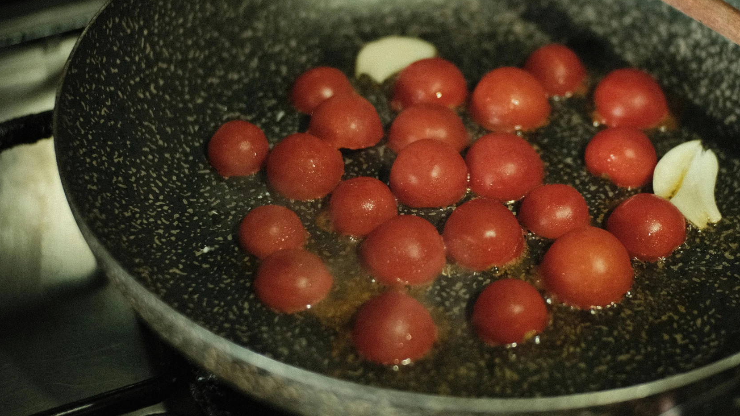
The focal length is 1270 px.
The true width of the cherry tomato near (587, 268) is 3 cm.
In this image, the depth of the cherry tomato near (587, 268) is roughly 38 cm.
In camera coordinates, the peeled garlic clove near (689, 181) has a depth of 42 cm.
